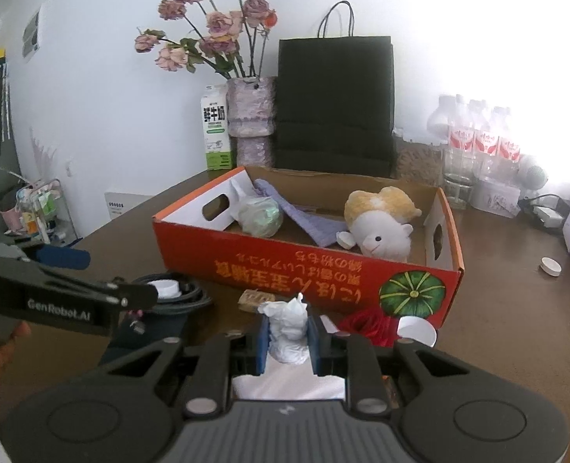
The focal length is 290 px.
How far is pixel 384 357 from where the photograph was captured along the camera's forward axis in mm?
83

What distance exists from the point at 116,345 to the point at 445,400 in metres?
0.246

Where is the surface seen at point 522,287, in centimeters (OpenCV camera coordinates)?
(31.1, 6.7, 27.9)

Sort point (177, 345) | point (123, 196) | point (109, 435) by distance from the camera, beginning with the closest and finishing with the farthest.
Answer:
point (109, 435) → point (177, 345) → point (123, 196)

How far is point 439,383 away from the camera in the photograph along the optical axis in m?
0.058

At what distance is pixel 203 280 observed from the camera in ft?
1.075

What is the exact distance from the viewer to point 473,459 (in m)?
0.031

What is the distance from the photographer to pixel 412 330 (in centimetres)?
22.6

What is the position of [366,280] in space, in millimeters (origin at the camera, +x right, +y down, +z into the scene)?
(71, 42, 242)

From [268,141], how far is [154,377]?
68.0cm

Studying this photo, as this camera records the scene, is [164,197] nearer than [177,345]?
No

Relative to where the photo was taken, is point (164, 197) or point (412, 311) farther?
point (164, 197)

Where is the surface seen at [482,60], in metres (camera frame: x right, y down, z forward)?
(0.445, -0.402, 0.458)

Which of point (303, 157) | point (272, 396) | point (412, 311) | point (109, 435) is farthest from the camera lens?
point (303, 157)

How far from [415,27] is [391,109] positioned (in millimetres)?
241

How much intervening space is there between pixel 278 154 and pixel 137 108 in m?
0.664

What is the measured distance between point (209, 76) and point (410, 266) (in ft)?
2.653

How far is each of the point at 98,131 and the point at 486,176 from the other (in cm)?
143.3

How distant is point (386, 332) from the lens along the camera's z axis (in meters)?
0.208

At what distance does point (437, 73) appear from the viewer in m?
0.526

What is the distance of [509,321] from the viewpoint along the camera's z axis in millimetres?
236

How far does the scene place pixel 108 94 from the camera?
37.34 inches

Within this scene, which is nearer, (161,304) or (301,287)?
(161,304)
